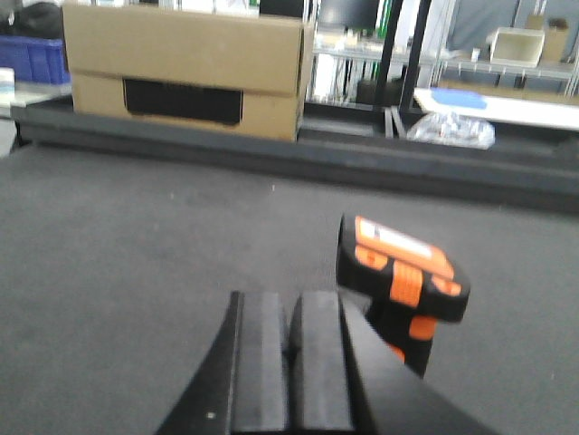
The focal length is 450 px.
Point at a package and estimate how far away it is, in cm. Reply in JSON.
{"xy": [445, 129], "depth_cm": 162.0}
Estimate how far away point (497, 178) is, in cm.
86.8
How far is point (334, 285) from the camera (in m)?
0.582
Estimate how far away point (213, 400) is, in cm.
7.9
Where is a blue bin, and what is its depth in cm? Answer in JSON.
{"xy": [34, 59], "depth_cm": 160.4}
